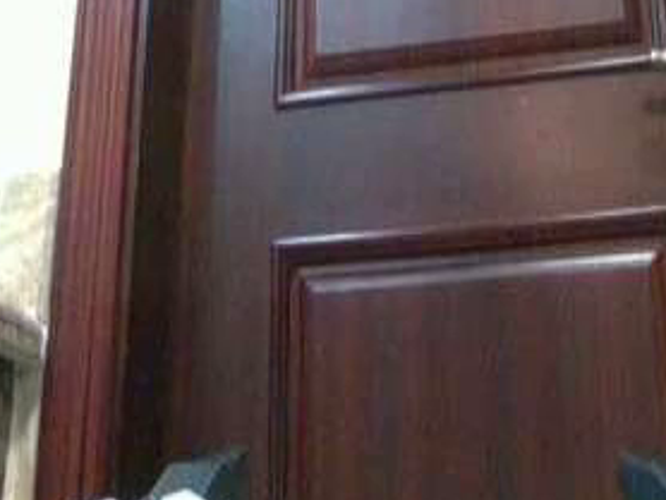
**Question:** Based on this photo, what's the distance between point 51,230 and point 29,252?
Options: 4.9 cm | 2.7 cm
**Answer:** 2.7 cm

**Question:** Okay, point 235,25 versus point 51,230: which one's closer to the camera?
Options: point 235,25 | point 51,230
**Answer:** point 51,230

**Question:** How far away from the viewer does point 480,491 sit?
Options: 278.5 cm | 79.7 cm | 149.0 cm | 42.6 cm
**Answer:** 79.7 cm

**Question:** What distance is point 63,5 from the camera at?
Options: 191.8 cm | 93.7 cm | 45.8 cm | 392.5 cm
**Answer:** 93.7 cm

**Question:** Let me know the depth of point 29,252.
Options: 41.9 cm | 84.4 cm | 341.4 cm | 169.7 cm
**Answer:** 84.4 cm

